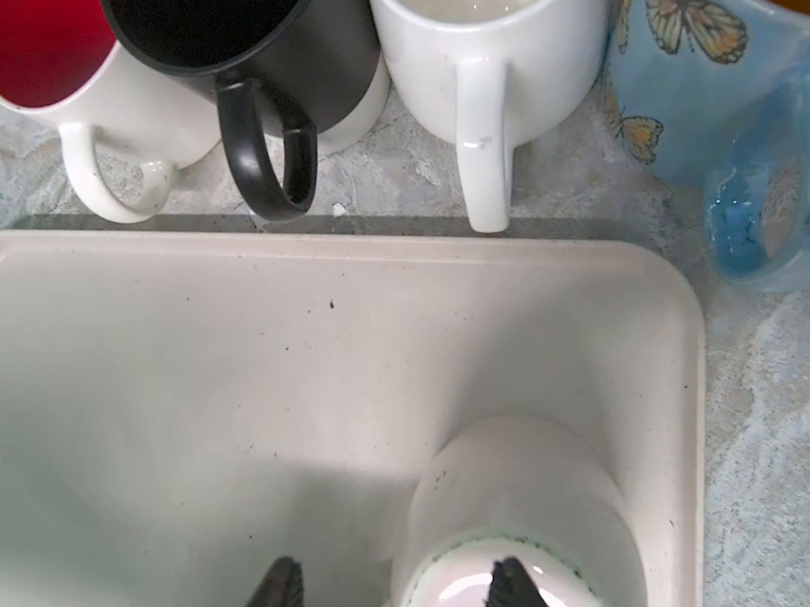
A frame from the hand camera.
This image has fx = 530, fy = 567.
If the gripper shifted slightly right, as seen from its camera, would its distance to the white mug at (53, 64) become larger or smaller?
larger

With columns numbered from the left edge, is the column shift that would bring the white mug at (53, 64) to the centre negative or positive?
positive

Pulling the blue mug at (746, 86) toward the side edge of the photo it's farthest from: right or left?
left

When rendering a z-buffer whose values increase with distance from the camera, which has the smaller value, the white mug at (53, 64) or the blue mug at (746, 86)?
the blue mug

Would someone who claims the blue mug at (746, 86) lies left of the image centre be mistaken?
yes

